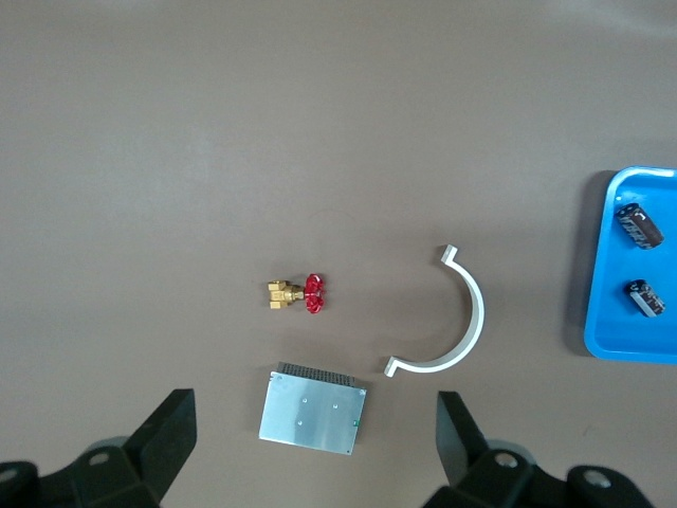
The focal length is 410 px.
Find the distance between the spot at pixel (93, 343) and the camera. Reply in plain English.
The picture puts the spot at pixel (93, 343) at a depth of 57.0 cm.
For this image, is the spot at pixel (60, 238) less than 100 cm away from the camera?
yes
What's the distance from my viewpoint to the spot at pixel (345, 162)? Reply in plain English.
The range from the camera to the spot at pixel (345, 162) is 54.8 cm.
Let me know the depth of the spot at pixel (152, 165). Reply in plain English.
The range from the camera to the spot at pixel (152, 165) is 54.2 cm.
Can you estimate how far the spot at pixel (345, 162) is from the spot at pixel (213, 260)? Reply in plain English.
Measured point to point, the spot at pixel (213, 260) and the spot at pixel (345, 162) are 22.4 cm apart.
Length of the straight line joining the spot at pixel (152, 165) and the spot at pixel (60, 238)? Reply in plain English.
The direct distance between the spot at pixel (152, 165) and the spot at pixel (60, 238) works out to 16.2 cm.
